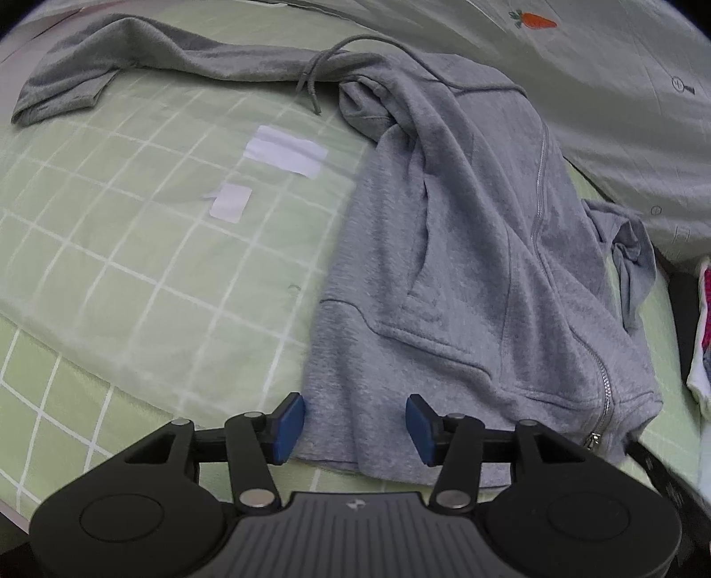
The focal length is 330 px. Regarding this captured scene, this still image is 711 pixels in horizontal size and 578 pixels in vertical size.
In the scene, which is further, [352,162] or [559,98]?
[559,98]

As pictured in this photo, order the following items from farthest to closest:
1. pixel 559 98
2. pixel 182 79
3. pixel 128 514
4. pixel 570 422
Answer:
1. pixel 559 98
2. pixel 182 79
3. pixel 570 422
4. pixel 128 514

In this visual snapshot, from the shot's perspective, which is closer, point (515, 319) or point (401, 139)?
point (515, 319)

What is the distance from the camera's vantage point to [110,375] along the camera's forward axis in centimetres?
13.8

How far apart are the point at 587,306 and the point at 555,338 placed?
7.3cm

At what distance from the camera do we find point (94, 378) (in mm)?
133

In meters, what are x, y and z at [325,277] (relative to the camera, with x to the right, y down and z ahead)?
(-0.014, -0.026, 0.197)

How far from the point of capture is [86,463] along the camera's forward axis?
4.60 inches

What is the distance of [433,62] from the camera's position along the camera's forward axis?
24.3cm

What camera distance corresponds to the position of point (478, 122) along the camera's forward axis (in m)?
0.236

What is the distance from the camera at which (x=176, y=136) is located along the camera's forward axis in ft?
0.646

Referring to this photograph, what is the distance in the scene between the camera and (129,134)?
18.5 centimetres

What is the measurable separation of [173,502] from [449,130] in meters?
0.257

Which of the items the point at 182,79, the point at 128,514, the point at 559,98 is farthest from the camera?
the point at 559,98

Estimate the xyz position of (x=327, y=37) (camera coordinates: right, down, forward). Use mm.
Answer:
(-29, -373, 330)

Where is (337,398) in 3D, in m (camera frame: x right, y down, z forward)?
(-0.006, 0.035, 0.160)

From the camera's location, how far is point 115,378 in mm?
138

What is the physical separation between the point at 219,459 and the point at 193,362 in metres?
0.077

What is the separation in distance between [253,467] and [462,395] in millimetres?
133

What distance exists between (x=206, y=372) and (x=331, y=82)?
0.286m

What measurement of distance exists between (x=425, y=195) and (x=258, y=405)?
16.8 centimetres

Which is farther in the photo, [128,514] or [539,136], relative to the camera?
[539,136]

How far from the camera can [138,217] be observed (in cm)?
17.0
